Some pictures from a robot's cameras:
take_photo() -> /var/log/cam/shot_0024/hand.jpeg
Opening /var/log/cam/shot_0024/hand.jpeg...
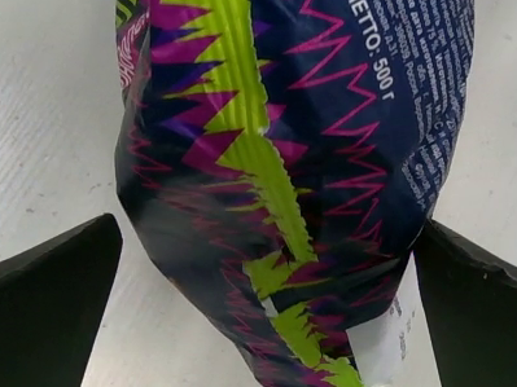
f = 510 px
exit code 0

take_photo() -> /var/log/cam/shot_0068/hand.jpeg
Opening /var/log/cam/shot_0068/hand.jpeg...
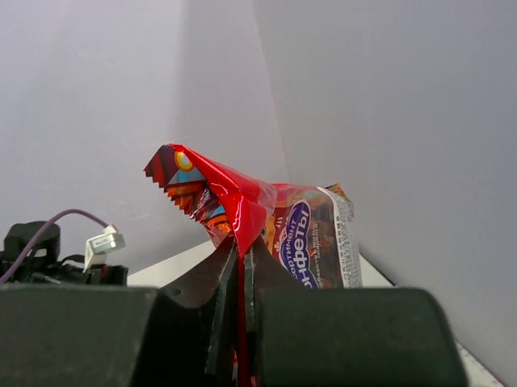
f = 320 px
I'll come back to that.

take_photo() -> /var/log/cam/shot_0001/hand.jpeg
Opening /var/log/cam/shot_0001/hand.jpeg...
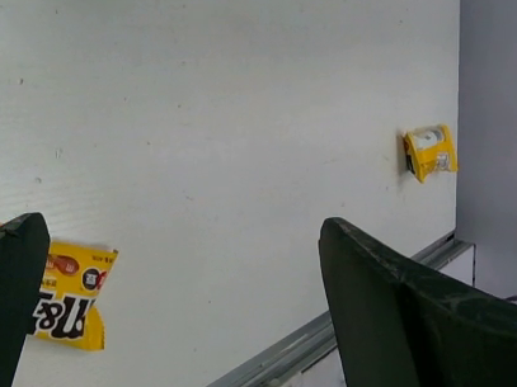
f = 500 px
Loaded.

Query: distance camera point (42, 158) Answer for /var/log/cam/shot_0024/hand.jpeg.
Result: About 269 millimeters from the camera.
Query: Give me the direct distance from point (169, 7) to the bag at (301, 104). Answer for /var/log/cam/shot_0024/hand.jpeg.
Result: Approximately 29 millimeters.
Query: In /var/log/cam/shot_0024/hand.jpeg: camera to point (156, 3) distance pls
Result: Somewhere near 87 millimeters.
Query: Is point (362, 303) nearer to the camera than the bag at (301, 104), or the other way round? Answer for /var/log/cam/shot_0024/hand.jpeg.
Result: The bag at (301, 104) is closer.
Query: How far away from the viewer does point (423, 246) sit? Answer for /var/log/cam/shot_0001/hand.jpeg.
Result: I'd estimate 716 millimeters.
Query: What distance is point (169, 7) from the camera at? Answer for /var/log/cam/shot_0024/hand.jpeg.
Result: About 87 millimeters from the camera.
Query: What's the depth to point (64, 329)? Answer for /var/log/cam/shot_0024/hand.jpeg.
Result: 118 millimeters.
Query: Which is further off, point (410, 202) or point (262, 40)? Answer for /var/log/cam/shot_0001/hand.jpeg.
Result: Point (410, 202), I'd say.
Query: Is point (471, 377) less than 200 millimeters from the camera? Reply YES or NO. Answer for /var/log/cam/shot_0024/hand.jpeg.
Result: YES
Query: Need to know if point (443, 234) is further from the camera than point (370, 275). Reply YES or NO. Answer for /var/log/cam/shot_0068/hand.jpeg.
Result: NO
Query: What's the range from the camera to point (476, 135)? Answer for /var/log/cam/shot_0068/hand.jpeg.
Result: Around 384 millimeters.
